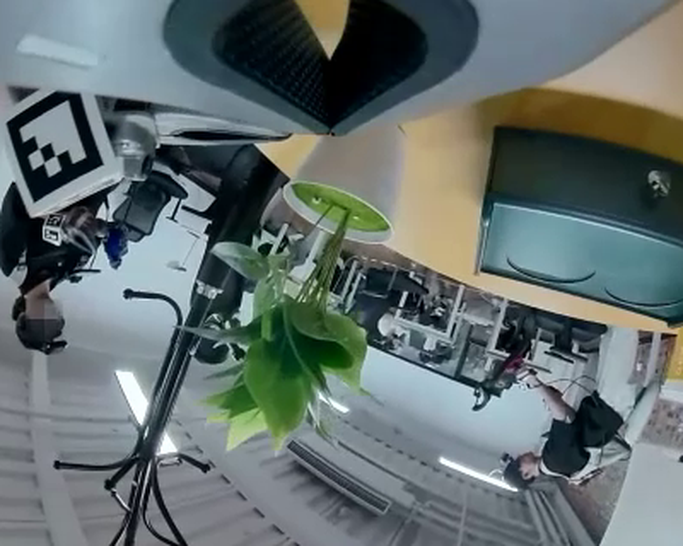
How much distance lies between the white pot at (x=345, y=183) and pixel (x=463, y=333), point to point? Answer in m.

5.509 m

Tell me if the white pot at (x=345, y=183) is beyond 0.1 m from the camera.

Yes

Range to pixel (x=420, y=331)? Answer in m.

3.439 m

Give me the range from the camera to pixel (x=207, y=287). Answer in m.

0.462 m

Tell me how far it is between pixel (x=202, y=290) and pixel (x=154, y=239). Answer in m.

3.207 m

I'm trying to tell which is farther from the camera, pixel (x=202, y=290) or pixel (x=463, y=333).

Pixel (x=463, y=333)

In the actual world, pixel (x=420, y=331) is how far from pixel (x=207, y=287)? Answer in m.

3.359 m

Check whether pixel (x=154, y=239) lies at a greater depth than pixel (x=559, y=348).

Yes

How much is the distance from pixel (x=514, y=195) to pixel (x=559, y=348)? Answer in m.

1.731 m

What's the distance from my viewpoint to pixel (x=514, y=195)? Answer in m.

0.146 m

